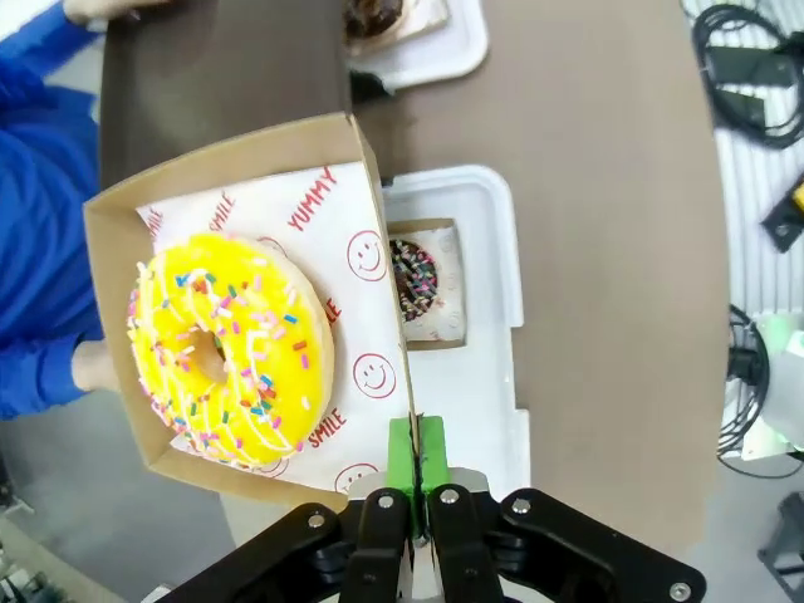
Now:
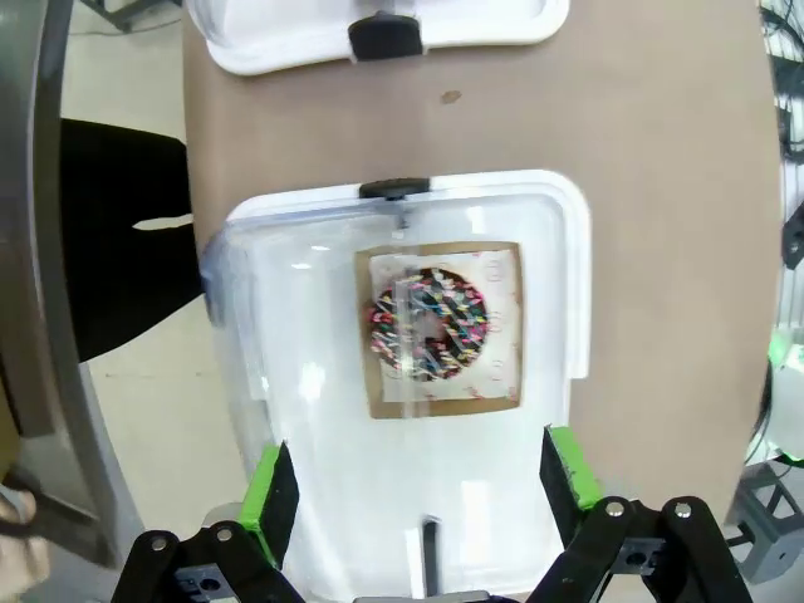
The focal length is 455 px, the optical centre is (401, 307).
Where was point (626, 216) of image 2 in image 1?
[553, 196]
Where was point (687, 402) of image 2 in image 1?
[637, 361]
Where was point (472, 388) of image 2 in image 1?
[436, 333]
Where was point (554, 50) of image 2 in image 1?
[485, 77]
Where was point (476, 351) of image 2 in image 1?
[428, 299]
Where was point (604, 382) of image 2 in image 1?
[549, 336]
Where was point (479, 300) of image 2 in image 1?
[427, 261]
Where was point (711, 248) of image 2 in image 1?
[641, 218]
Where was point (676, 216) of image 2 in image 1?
[601, 193]
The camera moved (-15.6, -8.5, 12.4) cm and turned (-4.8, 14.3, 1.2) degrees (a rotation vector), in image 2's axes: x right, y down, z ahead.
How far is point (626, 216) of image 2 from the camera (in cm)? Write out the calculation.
Match in image 1: (553, 196)
Lens distortion: too large to triangulate
Estimated depth ≈ 36.6 cm
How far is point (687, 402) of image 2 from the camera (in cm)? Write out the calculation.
Match in image 1: (637, 361)
Lens distortion: too large to triangulate
Estimated depth ≈ 40.8 cm
